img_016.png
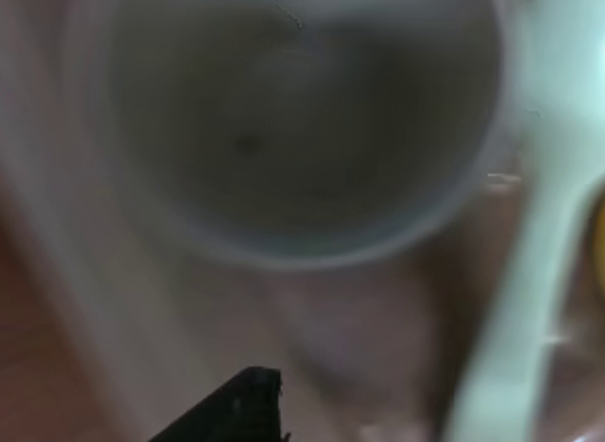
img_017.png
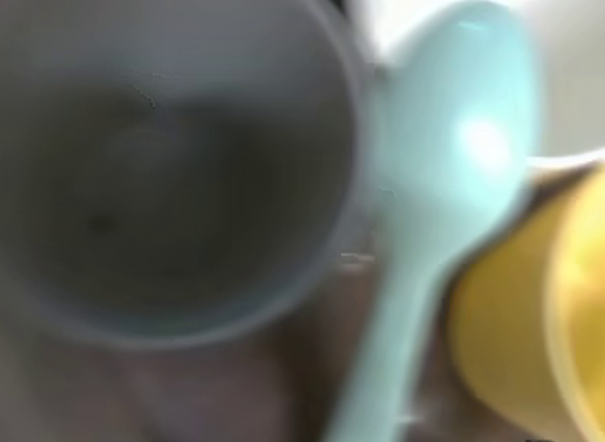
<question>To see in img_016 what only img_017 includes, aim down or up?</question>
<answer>Up.</answer>
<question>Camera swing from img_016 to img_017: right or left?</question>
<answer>Right.</answer>
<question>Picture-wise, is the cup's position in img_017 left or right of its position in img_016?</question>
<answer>Left.</answer>
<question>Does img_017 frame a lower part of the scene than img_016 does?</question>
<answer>No.</answer>
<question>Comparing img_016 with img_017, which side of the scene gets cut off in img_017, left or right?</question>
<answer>Left.</answer>
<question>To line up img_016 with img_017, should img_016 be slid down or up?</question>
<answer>Down.</answer>
